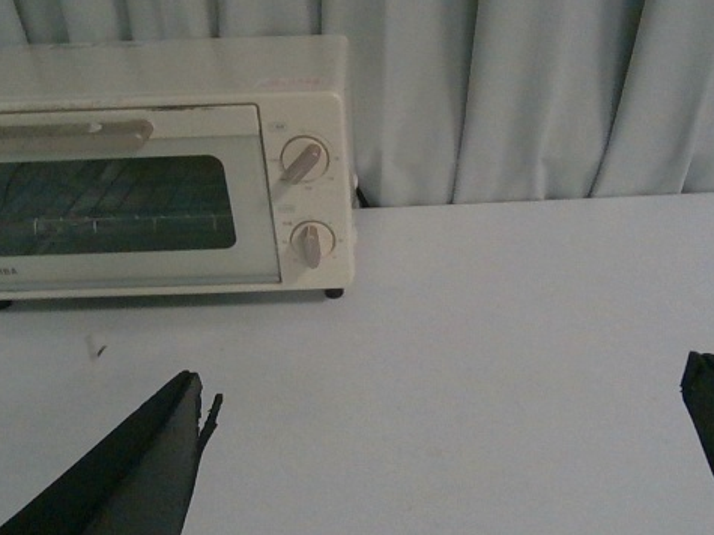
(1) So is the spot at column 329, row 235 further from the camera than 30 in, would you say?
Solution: No
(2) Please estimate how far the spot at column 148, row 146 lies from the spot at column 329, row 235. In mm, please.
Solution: Around 150 mm.
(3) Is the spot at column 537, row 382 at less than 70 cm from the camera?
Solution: Yes
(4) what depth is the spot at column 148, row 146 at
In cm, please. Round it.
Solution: It's roughly 43 cm from the lens.
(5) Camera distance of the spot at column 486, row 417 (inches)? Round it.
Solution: Somewhere near 17 in.
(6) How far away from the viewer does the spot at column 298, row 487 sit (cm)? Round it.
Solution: About 38 cm from the camera.
